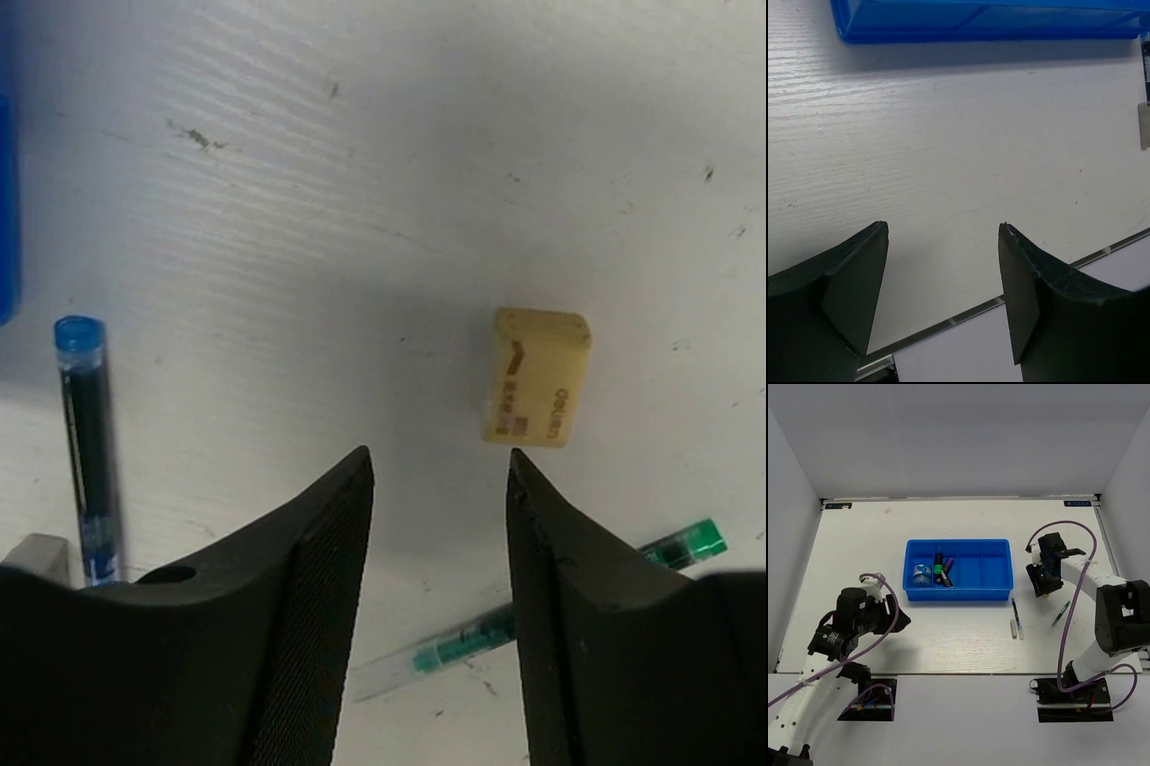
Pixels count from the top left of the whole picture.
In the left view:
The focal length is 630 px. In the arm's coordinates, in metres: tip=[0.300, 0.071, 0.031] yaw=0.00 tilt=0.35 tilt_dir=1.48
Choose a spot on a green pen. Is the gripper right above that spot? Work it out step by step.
Green pen: pixel (478, 639)
Spot straight below the gripper: (438, 410)
Error right in the picture ~ 0.012 m
Error up in the picture ~ -0.091 m
Picture right, in the arm's axes = (cos(yaw), sin(yaw)) = (cos(0.00), sin(0.00)) = (1.000, 0.000)
Picture up, in the arm's axes = (-sin(yaw), cos(yaw)) = (0.000, 1.000)
Move = error right * picture right + error up * picture up = 0.012 * (1.000, 0.000) + (-0.091) * (0.000, 1.000) = (0.012, -0.091) m
Goal = tip + move = (0.300, 0.071) + (0.012, -0.091) = (0.312, -0.020) m
Distance to move = sqrt(0.012**2 + (-0.091)**2) = 0.092 m
Lined up (within 0.02 m)? 0.092 >= 0.02, so no
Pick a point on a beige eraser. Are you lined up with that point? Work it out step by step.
Beige eraser: pixel (538, 377)
Spot straight below the gripper: (438, 410)
Error right in the picture ~ 0.024 m
Error up in the picture ~ 0.017 m
Picture right, in the arm's axes = (cos(yaw), sin(yaw)) = (cos(0.00), sin(0.00)) = (1.000, 0.000)
Picture up, in the arm's axes = (-sin(yaw), cos(yaw)) = (0.000, 1.000)
Move = error right * picture right + error up * picture up = 0.024 * (1.000, 0.000) + 0.017 * (0.000, 1.000) = (0.024, 0.017) m
Goal = tip + move = (0.300, 0.071) + (0.024, 0.017) = (0.324, 0.088) m
Distance to move = sqrt(0.024**2 + 0.017**2) = 0.029 m
Lined up (within 0.02 m)? 0.029 >= 0.02, so no
